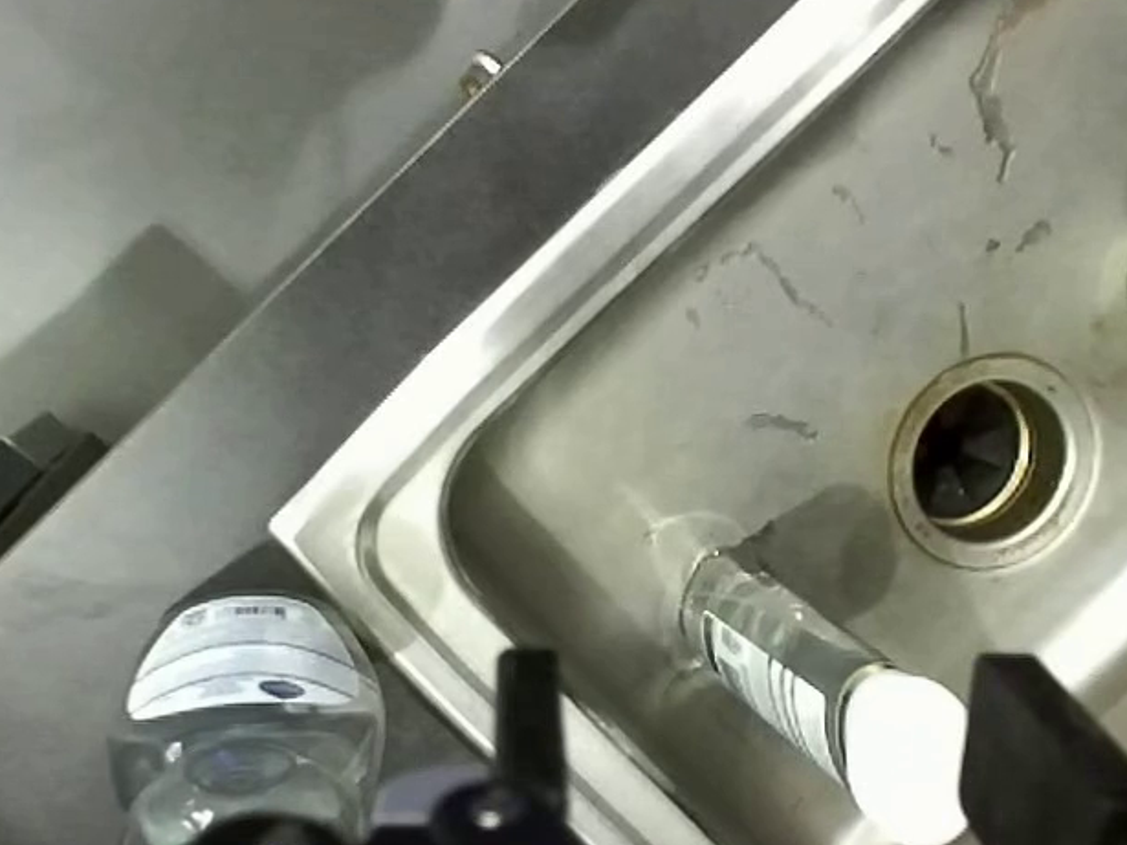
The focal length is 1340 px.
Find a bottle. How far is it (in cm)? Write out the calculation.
Pixel: (250, 723)
Edges: (111, 741), (381, 706)
Apparent size = √((381 - 111)² + (741 - 706)²) = 272 px
True size ≈ 8.6 cm
Depth = focal length · true size / apparent size = 1340 · 8.6 / 272 = 42.4 cm
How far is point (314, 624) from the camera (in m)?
0.489
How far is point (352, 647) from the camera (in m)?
0.498
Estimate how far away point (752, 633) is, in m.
0.612
